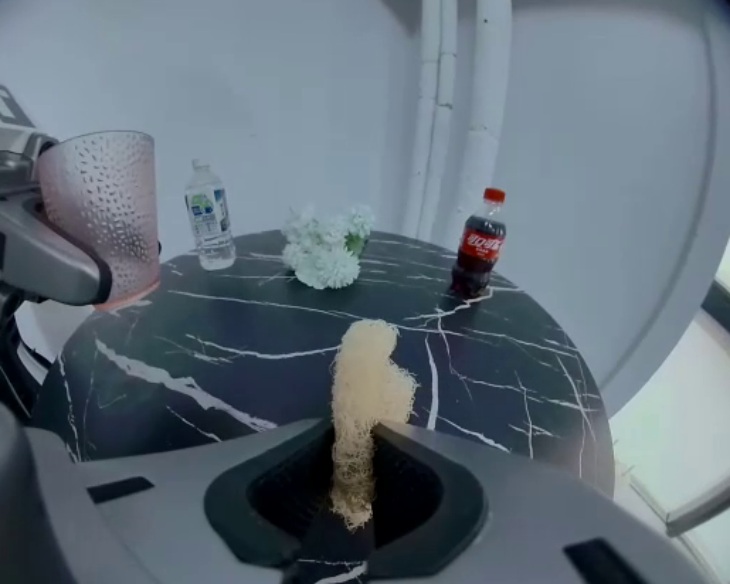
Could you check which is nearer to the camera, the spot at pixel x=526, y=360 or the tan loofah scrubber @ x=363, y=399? the tan loofah scrubber @ x=363, y=399
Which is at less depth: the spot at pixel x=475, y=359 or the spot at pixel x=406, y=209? the spot at pixel x=475, y=359
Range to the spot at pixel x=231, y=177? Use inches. 22.6 in
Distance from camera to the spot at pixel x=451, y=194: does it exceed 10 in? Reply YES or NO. YES
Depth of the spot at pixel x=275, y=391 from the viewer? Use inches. 6.3 in
